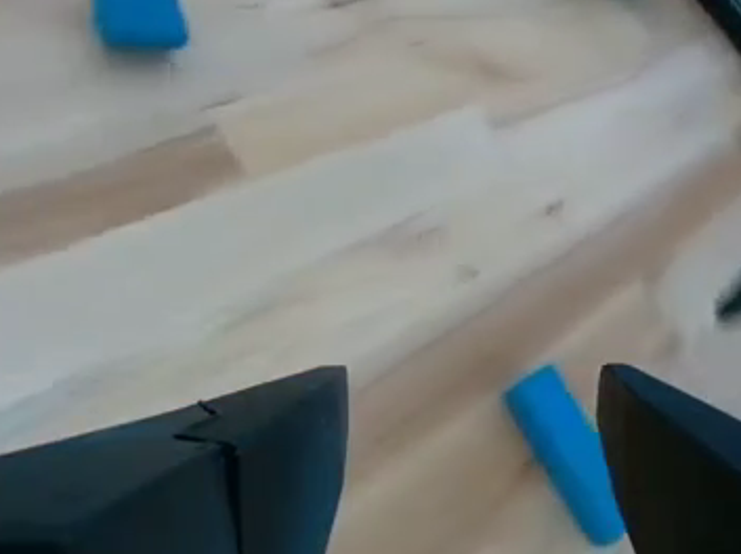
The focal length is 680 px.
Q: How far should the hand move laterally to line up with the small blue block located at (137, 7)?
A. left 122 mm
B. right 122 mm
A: A
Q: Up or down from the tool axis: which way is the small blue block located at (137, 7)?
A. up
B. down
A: A
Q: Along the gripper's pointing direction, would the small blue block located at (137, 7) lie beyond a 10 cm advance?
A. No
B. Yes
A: B
